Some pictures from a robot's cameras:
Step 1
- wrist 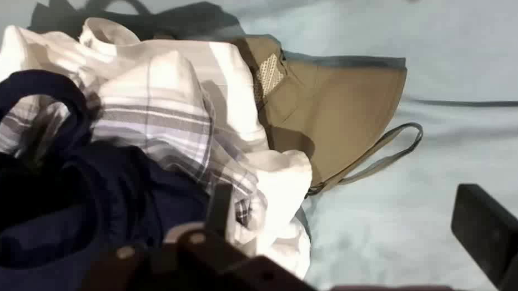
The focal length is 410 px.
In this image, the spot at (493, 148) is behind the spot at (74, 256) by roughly 15.6 cm.
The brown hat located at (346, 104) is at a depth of 39.7 cm.
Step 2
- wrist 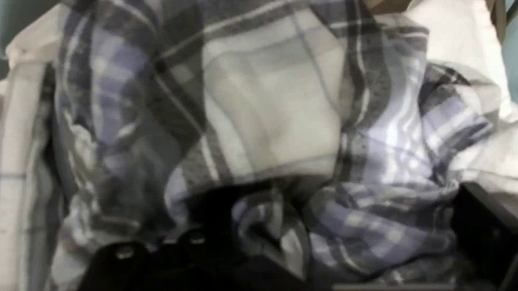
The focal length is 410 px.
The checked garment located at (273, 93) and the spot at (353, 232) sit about 5.2 cm from each other.
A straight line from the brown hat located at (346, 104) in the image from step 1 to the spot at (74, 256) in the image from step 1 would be 27.0 cm long.
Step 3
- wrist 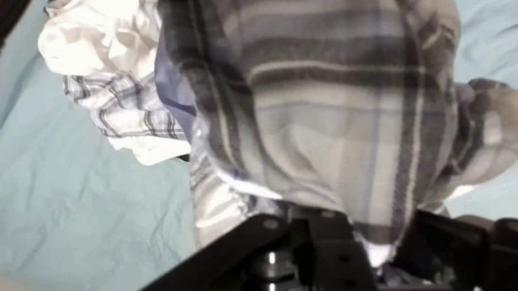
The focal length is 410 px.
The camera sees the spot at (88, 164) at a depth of 90.7 cm.
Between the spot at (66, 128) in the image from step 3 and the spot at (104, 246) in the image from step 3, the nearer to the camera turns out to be the spot at (66, 128) in the image from step 3.
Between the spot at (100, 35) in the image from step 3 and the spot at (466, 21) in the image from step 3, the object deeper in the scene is the spot at (466, 21) in the image from step 3.
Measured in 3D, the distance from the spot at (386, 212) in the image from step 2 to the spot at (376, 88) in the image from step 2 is 4.2 cm.
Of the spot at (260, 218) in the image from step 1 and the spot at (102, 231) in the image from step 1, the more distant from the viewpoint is the spot at (260, 218) in the image from step 1.
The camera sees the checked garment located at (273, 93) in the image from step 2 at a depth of 13.1 cm.
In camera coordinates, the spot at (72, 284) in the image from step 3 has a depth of 105.7 cm.
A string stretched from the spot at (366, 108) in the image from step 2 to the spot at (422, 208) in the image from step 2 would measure 3.9 cm.
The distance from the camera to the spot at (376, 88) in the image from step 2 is 13.6 cm.
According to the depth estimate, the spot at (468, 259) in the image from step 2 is 13.7 cm from the camera.
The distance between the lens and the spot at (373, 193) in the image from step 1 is 44.3 cm.
